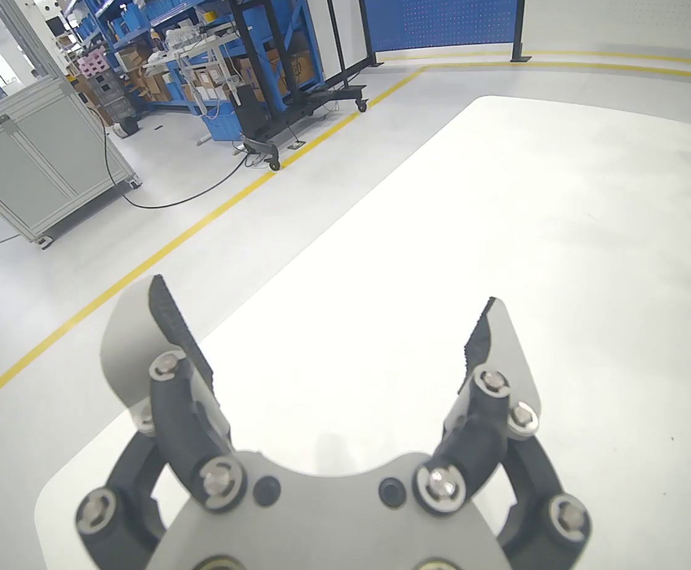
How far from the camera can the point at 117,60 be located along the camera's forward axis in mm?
3853

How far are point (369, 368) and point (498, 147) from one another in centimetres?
45.7

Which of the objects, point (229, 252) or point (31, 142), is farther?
point (31, 142)

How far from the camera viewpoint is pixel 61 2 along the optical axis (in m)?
3.791

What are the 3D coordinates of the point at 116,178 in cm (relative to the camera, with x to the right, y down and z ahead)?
(-197.8, -92.3, 238.4)

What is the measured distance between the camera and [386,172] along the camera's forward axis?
1693 millimetres

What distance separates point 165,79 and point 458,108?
3920 millimetres

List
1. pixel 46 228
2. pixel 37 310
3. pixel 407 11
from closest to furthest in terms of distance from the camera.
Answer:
1. pixel 37 310
2. pixel 46 228
3. pixel 407 11

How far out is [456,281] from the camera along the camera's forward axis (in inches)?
13.49

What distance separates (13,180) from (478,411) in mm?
3115

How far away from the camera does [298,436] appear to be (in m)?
0.260

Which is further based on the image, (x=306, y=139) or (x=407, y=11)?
(x=407, y=11)

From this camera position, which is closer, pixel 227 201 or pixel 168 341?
pixel 168 341

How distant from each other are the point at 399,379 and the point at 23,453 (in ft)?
5.103

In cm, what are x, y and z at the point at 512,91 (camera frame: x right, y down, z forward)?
(119.3, -138.0, 207.0)

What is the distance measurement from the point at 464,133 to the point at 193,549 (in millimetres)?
666

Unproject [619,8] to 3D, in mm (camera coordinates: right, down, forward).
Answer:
(1929, -1931, 1854)

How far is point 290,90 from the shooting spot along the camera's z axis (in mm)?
2338

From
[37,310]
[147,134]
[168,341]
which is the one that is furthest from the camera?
[147,134]

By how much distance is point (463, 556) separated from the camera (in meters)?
0.049

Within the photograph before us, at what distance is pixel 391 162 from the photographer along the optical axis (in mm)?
1761

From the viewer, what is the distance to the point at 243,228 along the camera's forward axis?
5.385 ft

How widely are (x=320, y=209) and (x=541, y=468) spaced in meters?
1.589
